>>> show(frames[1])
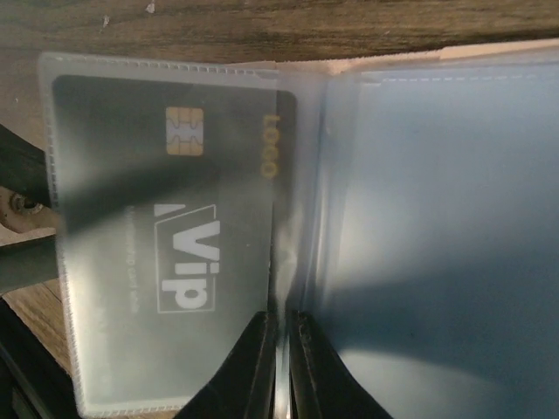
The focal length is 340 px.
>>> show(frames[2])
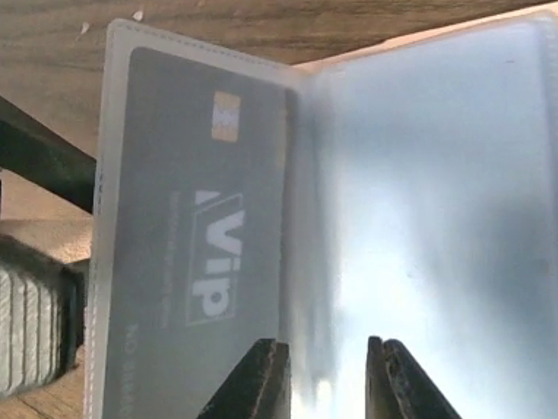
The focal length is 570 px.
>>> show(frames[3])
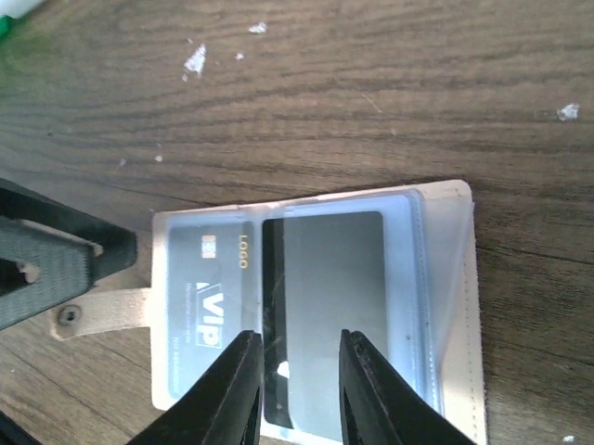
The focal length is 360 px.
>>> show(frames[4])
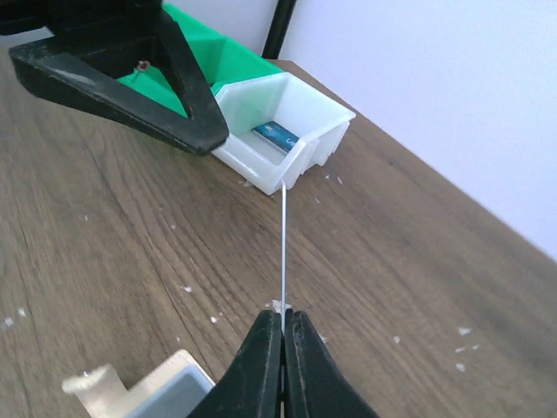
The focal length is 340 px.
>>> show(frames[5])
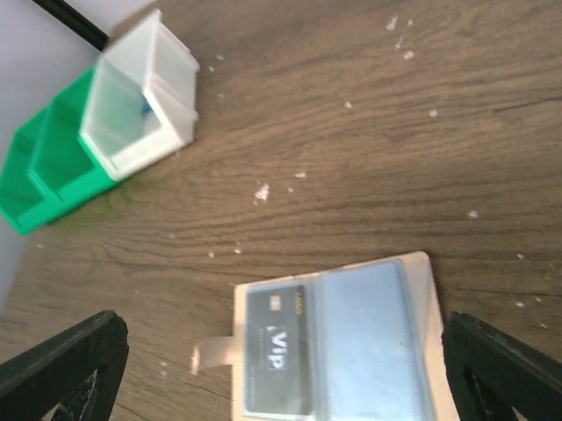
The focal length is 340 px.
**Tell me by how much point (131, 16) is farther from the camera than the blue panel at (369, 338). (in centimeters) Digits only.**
48.8

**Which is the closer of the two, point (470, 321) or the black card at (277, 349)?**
point (470, 321)

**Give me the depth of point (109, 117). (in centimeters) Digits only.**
44.1

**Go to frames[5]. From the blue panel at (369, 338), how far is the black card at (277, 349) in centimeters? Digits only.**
7.0

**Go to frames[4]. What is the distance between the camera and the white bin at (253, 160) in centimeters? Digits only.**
36.5

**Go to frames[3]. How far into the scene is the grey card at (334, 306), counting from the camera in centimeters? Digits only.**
14.0

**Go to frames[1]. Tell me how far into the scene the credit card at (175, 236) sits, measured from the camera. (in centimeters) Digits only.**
8.8

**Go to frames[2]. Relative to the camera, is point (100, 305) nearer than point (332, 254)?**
Yes

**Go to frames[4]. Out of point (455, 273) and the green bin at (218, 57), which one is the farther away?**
green bin at (218, 57)

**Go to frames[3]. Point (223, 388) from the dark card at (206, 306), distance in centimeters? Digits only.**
11.4

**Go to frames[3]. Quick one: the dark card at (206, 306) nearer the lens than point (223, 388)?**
No

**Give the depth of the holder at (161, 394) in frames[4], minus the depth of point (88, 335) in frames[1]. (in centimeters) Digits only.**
11.6

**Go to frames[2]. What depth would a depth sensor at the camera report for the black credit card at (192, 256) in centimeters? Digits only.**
12.4

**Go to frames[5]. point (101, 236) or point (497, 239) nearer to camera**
point (497, 239)

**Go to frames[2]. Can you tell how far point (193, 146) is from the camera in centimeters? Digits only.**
12.4

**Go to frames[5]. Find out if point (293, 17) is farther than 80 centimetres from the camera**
No

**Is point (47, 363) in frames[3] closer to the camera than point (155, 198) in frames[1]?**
No

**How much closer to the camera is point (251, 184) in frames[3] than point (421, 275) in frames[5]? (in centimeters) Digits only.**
3.6

